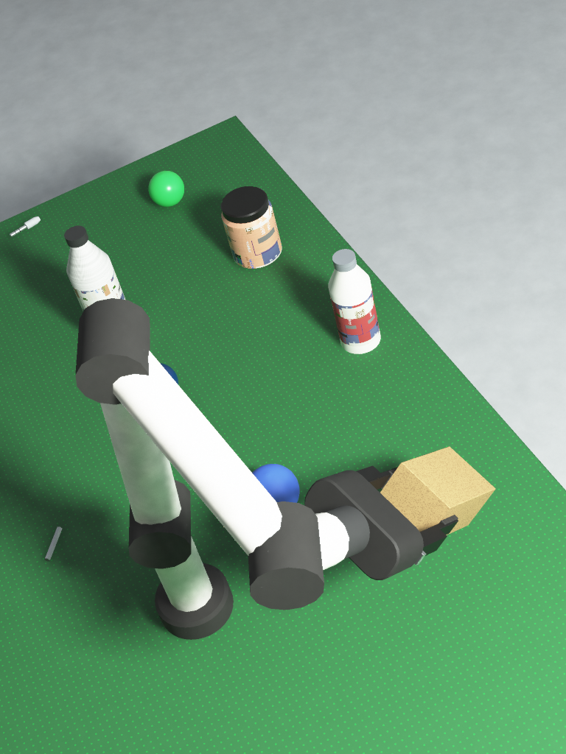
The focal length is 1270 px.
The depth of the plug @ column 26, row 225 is 2.05m.
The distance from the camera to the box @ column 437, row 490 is 1.35m.
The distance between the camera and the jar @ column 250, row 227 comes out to 1.83m.
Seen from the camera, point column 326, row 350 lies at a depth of 1.75m.
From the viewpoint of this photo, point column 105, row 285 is 1.75m away.
